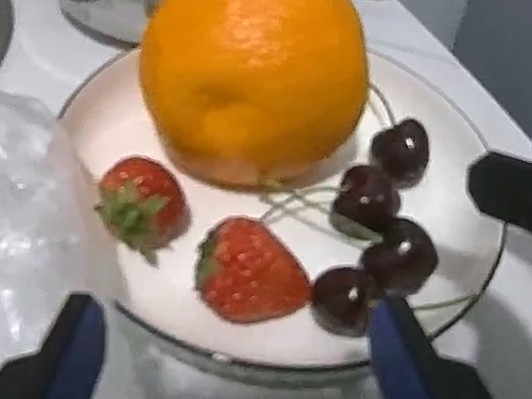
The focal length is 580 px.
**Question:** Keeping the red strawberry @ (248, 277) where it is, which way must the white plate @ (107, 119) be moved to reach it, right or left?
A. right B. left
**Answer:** A

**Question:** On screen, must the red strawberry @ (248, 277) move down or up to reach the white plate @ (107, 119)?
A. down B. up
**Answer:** B

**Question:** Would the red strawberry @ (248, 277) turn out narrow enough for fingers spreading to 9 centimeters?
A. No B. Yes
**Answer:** B

